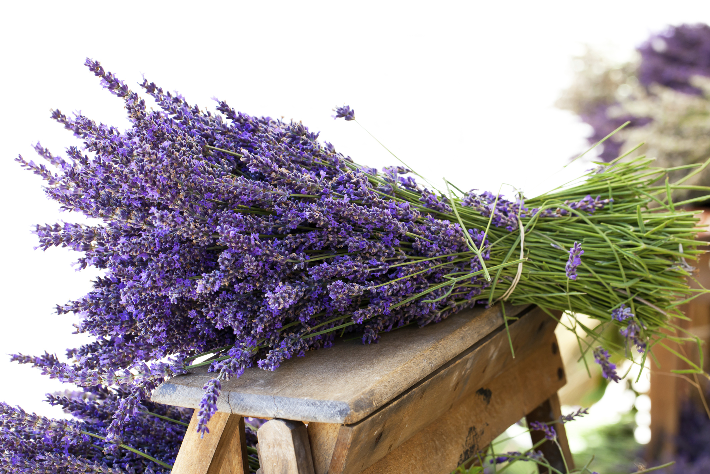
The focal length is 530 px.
Q1. What's the depth of the purple lavender flower located at (208, 404) in this frame? No need to be exact. Write numbers in words.
A1. thirty-four centimetres

Q2. What's the depth of the weathered wood plank located at (341, 373) in this frame? No need to be exact. Write numbers in words.
A2. forty-three centimetres

Q3. What's the depth of the surface at (511, 226) in this frame? No need to be exact. Write numbers in words.
A3. fifty-four centimetres

Q4. What's the depth of the surface at (241, 144) in this frame? No need to be exact. Write numbers in words.
A4. forty-six centimetres

Q5. What's the depth of the surface at (234, 250) in this frame? No need to be exact. Write numbers in words.
A5. thirty-eight centimetres

